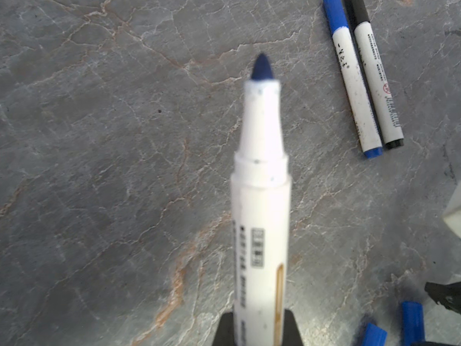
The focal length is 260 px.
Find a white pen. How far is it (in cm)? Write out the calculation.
Location: (260, 178)
Endpoints: (233, 234), (288, 234)
Apparent size = 288 − 233 = 55 px
Physical size ≈ 1.2 cm
Depth = focal length × physical size ÷ apparent size = 260 × 1.2 ÷ 55 = 5.7 cm
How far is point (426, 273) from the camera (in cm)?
21.0
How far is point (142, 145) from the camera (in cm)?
17.4
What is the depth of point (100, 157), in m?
0.167
